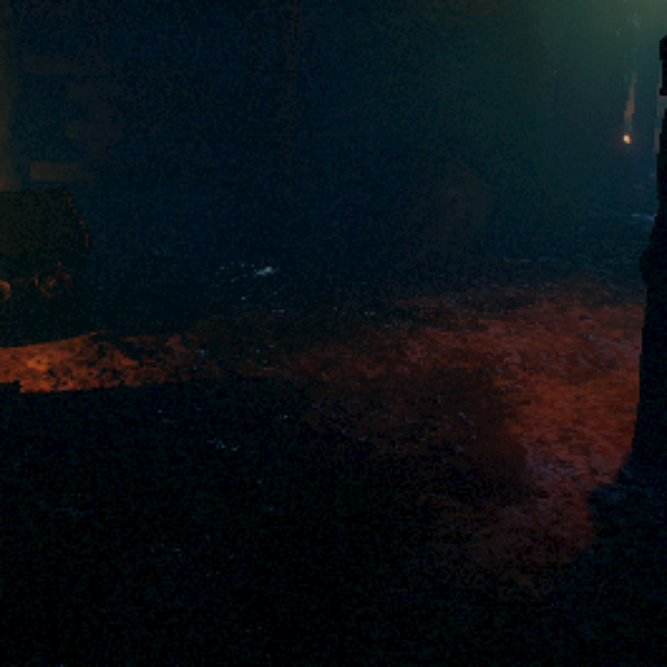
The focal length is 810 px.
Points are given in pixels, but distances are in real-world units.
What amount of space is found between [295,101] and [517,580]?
688 centimetres

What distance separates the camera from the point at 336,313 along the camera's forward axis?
8.77 m

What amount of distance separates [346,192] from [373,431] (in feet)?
18.5

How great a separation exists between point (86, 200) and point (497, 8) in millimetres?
6595

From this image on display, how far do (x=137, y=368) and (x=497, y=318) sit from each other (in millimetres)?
3846

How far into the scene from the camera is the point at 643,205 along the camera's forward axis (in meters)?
15.8

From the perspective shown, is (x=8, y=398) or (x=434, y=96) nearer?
(x=8, y=398)

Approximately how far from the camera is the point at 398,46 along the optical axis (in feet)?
37.5

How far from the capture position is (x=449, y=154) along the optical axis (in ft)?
37.0

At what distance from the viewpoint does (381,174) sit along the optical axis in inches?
461

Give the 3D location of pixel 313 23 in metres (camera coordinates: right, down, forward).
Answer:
(-0.29, -4.52, 11.17)

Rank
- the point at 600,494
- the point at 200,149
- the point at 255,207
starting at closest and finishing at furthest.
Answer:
1. the point at 600,494
2. the point at 255,207
3. the point at 200,149

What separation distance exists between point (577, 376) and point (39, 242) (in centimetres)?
504

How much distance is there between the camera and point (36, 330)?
7634 mm

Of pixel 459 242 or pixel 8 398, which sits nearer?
pixel 8 398

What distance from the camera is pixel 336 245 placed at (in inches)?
431

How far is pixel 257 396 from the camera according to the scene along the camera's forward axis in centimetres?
656

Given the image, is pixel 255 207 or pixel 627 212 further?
pixel 627 212

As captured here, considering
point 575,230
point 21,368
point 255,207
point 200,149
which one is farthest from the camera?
point 575,230

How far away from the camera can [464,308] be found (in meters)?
9.06

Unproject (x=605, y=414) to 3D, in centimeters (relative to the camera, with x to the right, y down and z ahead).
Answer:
(216, 59, 673)

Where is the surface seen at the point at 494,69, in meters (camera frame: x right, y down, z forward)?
(2.72, -4.43, 12.99)

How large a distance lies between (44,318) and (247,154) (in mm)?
3638
